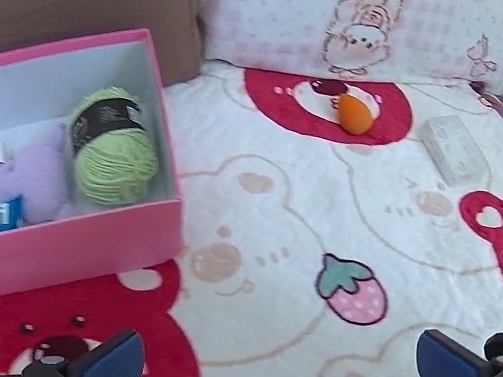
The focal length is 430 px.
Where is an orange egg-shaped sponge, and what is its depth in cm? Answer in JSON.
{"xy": [355, 113], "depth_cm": 49.6}
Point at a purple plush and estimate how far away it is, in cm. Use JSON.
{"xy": [31, 177], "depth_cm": 35.7}
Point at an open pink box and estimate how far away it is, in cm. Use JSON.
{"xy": [40, 270], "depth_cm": 32.2}
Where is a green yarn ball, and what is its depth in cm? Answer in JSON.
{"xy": [112, 160], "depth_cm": 34.7}
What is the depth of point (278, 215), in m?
0.435
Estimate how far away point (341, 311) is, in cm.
39.8
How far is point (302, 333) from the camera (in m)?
0.380
